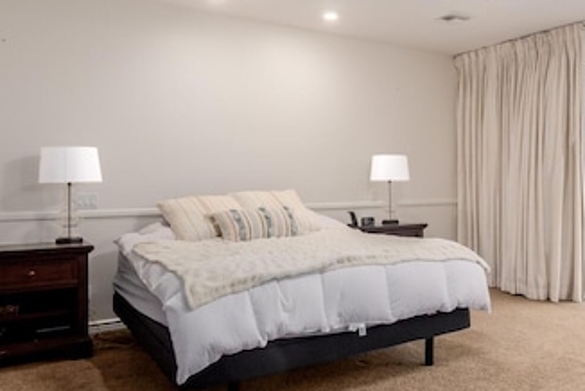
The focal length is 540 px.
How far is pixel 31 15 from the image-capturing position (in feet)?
13.1

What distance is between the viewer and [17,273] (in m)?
3.43

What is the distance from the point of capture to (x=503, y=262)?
5.12 m

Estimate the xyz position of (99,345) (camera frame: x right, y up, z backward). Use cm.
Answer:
(-127, -100, -383)

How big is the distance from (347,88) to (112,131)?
217 cm

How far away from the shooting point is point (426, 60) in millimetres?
5618

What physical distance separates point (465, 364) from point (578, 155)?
94.2 inches

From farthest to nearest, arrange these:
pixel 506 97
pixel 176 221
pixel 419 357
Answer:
pixel 506 97, pixel 176 221, pixel 419 357

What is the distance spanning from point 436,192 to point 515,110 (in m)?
1.23

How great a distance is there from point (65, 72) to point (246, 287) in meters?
2.49

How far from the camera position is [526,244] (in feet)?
16.0

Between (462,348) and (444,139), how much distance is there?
9.46 ft

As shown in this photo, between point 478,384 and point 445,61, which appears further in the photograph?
point 445,61

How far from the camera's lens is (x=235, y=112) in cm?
467

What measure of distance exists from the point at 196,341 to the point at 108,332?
2045 millimetres

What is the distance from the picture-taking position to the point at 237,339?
7.99 ft

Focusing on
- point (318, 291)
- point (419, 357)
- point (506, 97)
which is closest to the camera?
point (318, 291)

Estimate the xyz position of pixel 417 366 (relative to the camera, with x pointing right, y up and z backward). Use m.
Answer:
(0.75, -1.02, -3.15)

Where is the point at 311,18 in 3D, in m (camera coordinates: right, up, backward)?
(0.18, 1.52, -4.62)

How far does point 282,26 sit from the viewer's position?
4837 mm

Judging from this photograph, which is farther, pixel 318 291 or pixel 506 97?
pixel 506 97

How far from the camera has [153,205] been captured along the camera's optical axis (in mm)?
4362

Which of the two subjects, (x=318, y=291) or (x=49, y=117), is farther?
(x=49, y=117)
